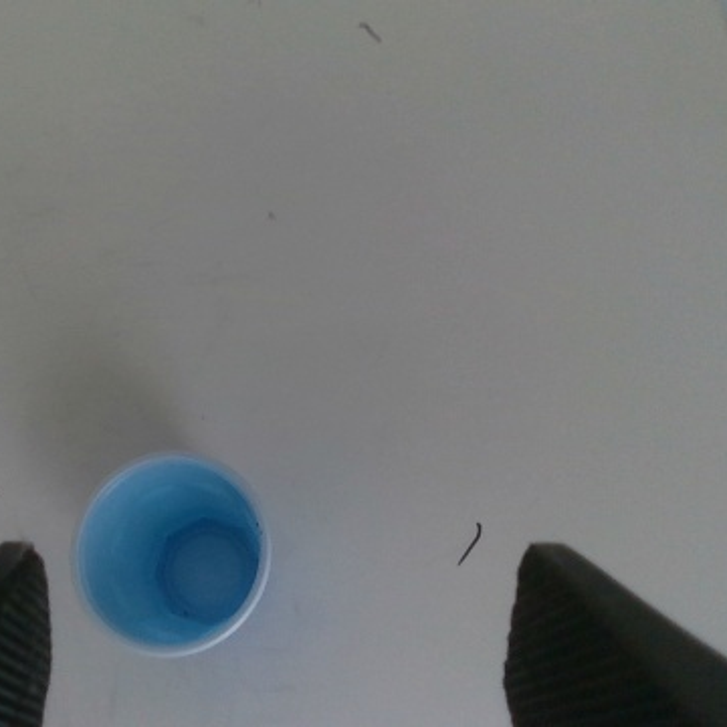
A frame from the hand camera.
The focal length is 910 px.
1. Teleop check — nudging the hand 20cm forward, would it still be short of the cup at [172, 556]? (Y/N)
Y
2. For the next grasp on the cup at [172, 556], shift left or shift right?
left
